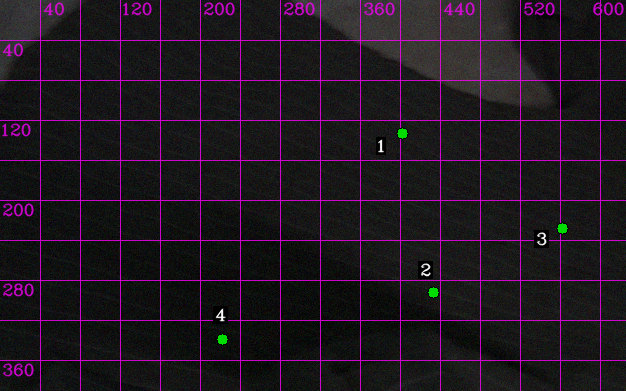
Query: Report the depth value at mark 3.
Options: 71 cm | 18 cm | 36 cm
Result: 36 cm
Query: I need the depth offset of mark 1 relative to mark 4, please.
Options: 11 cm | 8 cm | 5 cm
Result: 11 cm
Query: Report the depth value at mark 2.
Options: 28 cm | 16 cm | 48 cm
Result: 28 cm
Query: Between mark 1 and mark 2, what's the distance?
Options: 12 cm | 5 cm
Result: 12 cm
